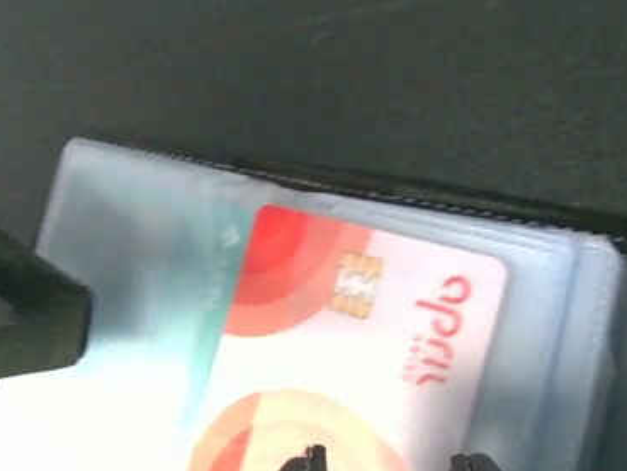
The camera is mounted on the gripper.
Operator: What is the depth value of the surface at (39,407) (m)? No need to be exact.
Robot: 0.16 m
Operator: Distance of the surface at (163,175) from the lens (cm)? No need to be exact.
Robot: 15 cm
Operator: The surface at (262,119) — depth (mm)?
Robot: 157 mm
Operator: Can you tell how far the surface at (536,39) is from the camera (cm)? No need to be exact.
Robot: 13 cm
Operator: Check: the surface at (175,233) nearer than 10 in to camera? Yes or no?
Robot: yes
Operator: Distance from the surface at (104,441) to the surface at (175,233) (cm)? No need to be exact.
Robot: 5 cm
